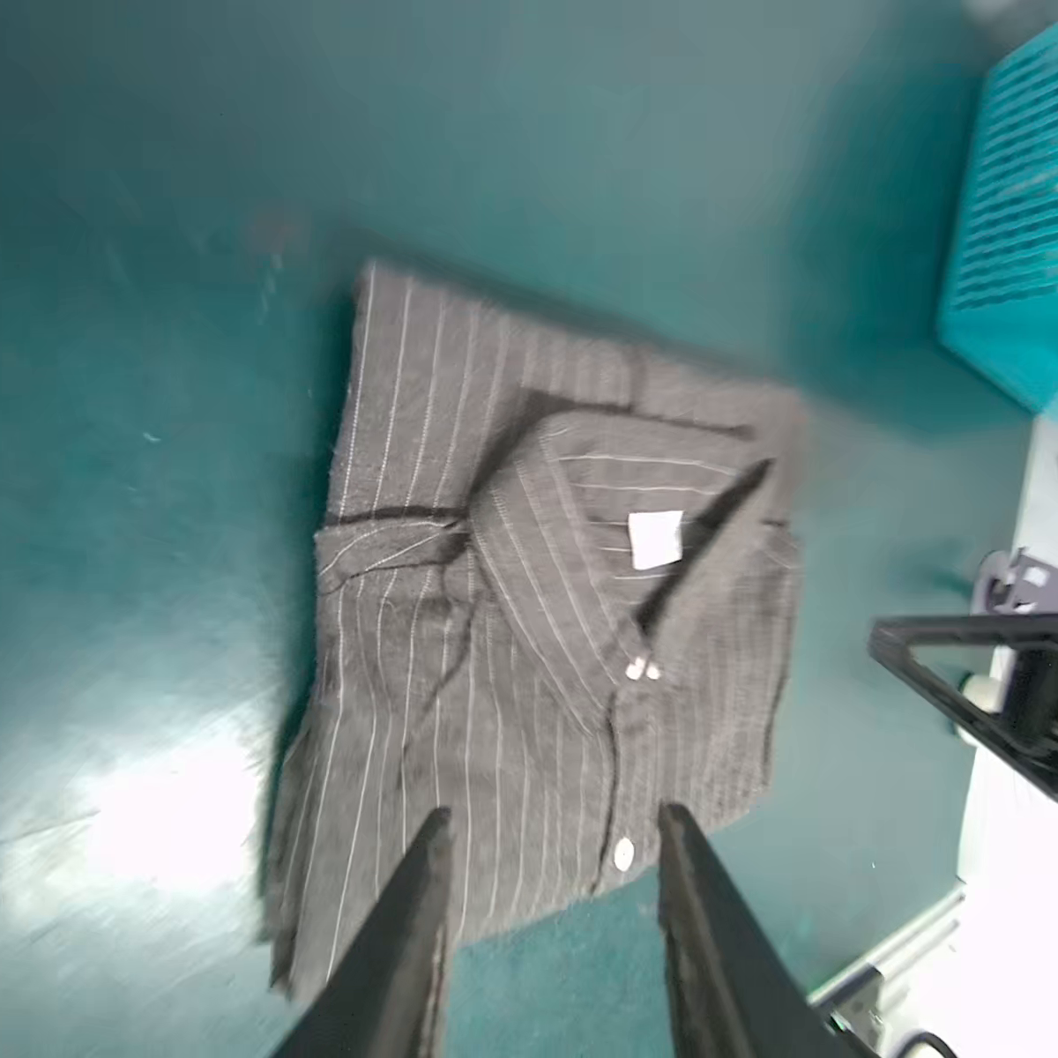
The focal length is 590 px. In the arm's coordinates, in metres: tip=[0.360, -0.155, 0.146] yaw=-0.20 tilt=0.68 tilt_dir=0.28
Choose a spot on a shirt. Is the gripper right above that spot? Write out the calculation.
Shirt: pixel (545, 596)
Spot straight below the gripper: (336, 638)
Error right in the picture: about 0.076 m
Error up in the picture: about 0.001 m
Picture right, in the arm's axes = (cos(yaw), sin(yaw)) = (cos(-0.20), sin(-0.20)) = (0.980, -0.199)
Picture up, in the arm's axes = (-sin(yaw), cos(yaw)) = (0.199, 0.980)
Move = error right * picture right + error up * picture up = 0.076 * (0.980, -0.199) + 0.001 * (0.199, 0.980) = (0.075, -0.014) m
Target = tip + move = (0.360, -0.155) + (0.075, -0.014) = (0.435, -0.169) m
Distance to move = sqrt(0.075^2 + (-0.014)^2) = 0.076 m
Lined up (within 0.02 m)? 0.076 >= 0.02, so no
